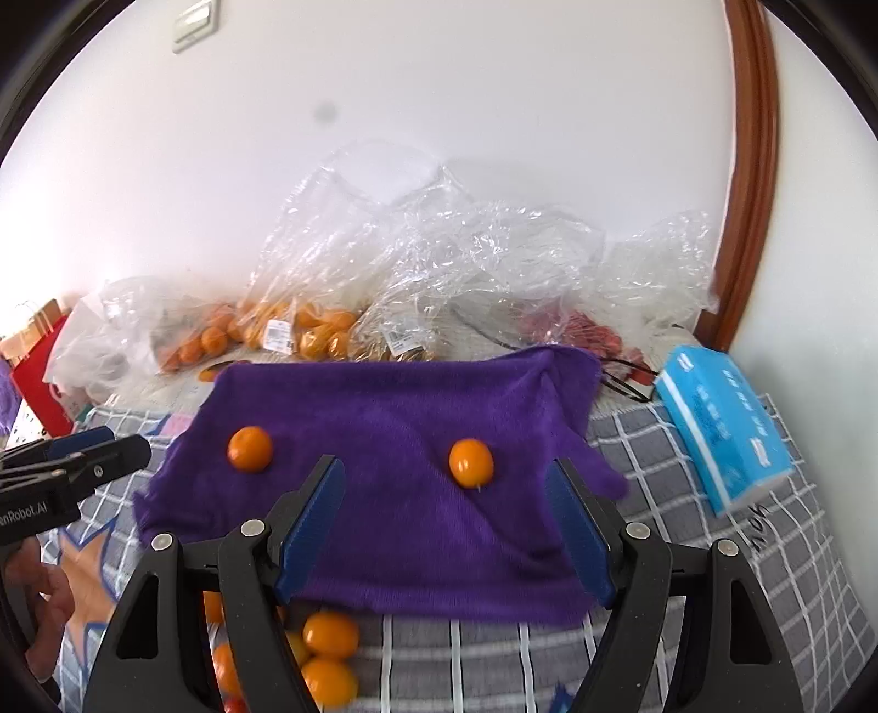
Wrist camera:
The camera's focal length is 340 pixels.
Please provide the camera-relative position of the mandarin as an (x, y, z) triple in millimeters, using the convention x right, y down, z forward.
-159, 61, 238
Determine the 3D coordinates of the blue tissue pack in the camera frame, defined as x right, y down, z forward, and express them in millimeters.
221, 44, 204
